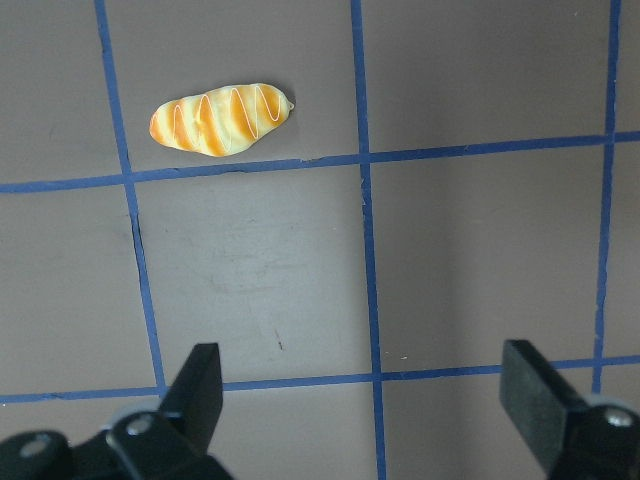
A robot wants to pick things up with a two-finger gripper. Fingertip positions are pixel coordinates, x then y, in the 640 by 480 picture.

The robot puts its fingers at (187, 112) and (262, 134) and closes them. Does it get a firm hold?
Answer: No

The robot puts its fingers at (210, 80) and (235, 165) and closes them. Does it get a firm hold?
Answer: Yes

